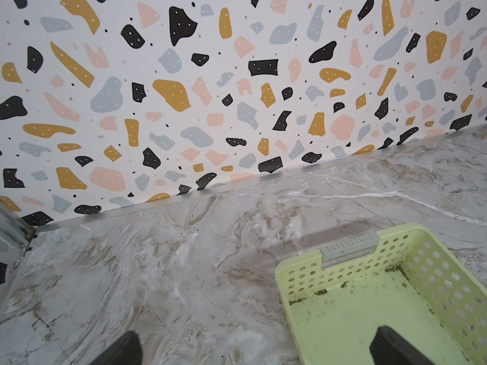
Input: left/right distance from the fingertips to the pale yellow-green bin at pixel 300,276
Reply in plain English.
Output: Measured sideways from the fingers, the position of the pale yellow-green bin at pixel 300,276 is 6.0cm right.
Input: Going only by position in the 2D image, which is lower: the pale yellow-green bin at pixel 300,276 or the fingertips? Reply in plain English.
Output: The fingertips are lower in the 2D image.
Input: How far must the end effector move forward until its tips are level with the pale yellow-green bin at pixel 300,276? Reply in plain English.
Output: The forward distance from the fingertips along the gripper's axis to the pale yellow-green bin at pixel 300,276 is 17.7cm.
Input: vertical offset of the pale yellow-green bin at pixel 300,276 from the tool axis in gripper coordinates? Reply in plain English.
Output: The TCP, moving up or down in the gripper frame to center on the pale yellow-green bin at pixel 300,276, needs to go 12.5cm down.
